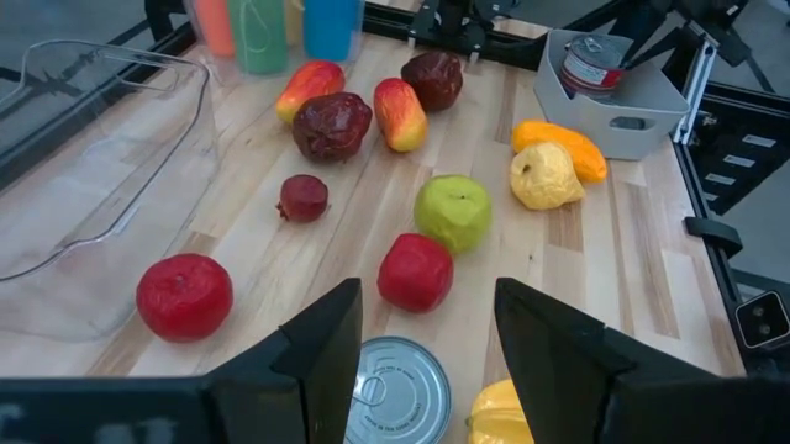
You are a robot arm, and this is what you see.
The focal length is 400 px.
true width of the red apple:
6 centimeters
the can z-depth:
29 centimeters
